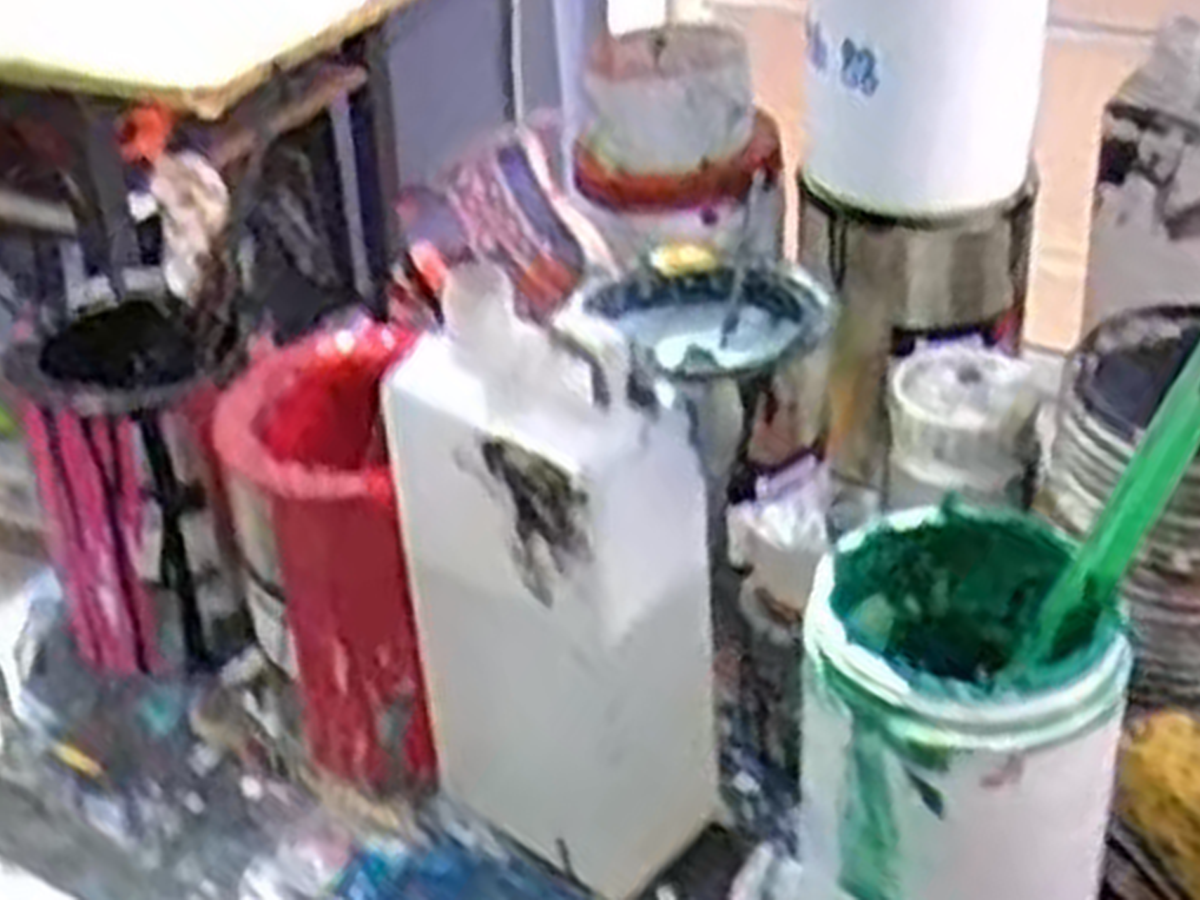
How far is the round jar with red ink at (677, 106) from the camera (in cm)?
84.3
